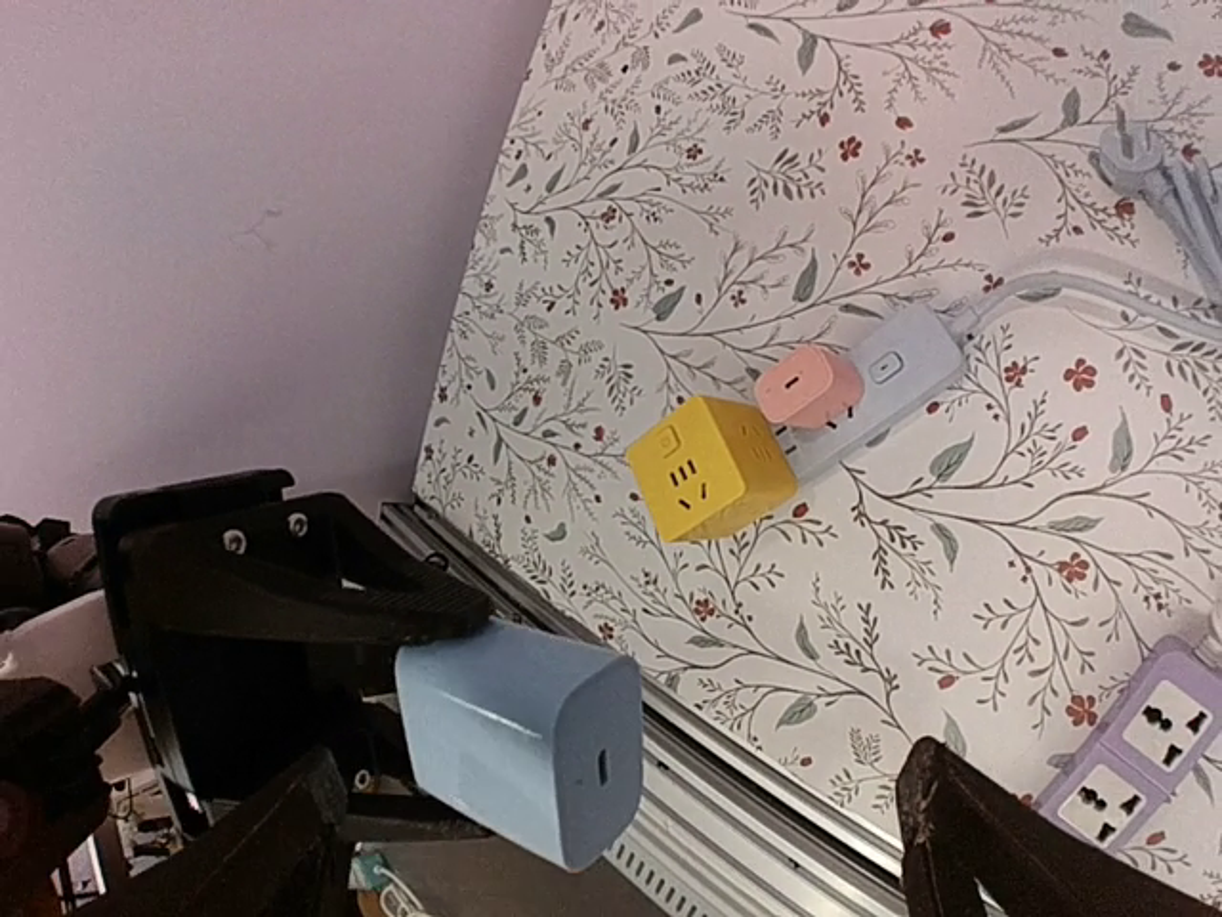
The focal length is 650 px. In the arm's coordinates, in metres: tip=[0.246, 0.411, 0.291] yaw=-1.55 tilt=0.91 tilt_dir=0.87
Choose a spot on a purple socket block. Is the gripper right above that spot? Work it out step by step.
Purple socket block: at (1093, 797)
Going straight down, the gripper lands at: (997, 594)
Error right in the image ≈ 0.061 m
Error up in the image ≈ -0.099 m
Image right, in the arm's axes = (cos(yaw), sin(yaw)) = (cos(-1.55), sin(-1.55)) = (0.021, -1.000)
Image up, in the arm's axes = (-sin(yaw), cos(yaw)) = (1.000, 0.021)
Move = error right × image right + error up × image up = 0.061 × (0.021, -1.000) + (-0.099) × (1.000, 0.021) = (-0.098, -0.063) m
Target = tip + move = (0.246, 0.411) + (-0.098, -0.063) = (0.148, 0.348) m
Distance to move = √((-0.098)² + (-0.063)²) = 0.117 m
Lined up (within 0.02 m)? 0.117 ≥ 0.02, so no
